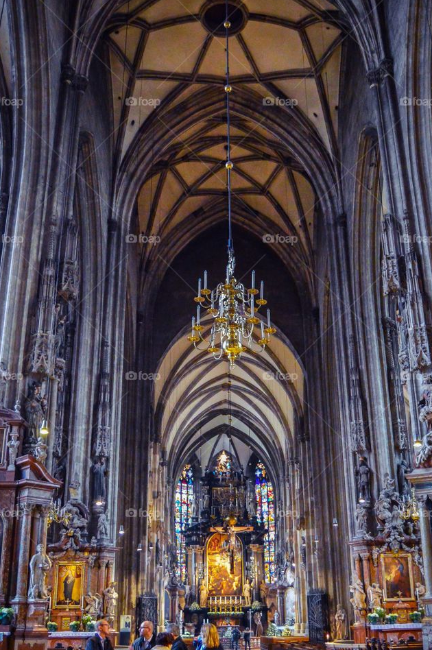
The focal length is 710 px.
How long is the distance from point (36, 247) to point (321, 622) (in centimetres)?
1895

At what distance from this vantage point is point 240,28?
23.4 metres

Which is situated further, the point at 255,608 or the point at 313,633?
the point at 255,608

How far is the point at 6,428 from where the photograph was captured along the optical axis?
13516mm

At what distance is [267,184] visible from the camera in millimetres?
30688

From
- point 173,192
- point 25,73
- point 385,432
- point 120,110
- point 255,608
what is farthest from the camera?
point 255,608

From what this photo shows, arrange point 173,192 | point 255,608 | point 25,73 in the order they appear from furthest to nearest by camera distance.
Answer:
1. point 255,608
2. point 173,192
3. point 25,73

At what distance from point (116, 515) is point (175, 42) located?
1591 centimetres

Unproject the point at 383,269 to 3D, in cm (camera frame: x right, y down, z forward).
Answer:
(385, -126, 1614)

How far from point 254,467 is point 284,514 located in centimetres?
1364

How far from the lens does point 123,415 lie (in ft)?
90.1

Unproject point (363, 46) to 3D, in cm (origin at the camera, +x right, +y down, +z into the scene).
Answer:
(379, -713, 1814)

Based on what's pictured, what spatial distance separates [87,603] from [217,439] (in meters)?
38.7

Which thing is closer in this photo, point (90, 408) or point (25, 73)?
point (25, 73)

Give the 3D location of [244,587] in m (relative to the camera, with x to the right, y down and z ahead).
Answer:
(2.13, 19.61, 52.39)

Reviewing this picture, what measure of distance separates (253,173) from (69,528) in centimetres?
1776

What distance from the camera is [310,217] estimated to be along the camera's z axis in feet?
100

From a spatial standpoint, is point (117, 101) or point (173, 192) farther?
point (173, 192)

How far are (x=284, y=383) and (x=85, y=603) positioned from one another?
21.4 metres

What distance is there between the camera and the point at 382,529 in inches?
768

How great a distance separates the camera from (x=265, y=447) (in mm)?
52398

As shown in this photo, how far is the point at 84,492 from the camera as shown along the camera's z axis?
2041 centimetres

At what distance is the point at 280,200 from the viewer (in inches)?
1224
